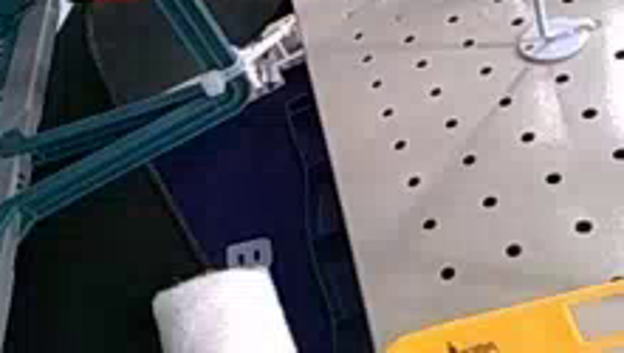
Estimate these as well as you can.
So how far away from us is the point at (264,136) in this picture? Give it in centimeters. 48.1
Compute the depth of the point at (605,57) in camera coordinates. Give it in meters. 0.323
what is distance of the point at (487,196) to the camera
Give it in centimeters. 29.8
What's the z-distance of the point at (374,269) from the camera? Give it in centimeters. 29.6
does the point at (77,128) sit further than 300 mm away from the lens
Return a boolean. false
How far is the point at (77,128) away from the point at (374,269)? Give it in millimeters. 150
